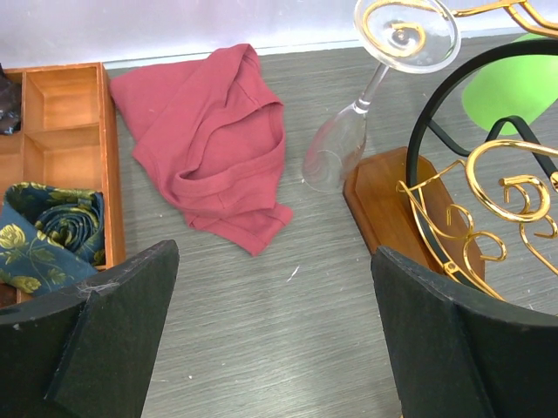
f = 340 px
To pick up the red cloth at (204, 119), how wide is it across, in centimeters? approximately 18.1 cm
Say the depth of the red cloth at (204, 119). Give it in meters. approximately 0.431 m
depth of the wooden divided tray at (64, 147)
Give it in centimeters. approximately 41.9 cm
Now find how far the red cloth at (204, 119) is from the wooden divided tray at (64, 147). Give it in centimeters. approximately 17.5 cm
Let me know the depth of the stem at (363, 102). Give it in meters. approximately 0.280 m
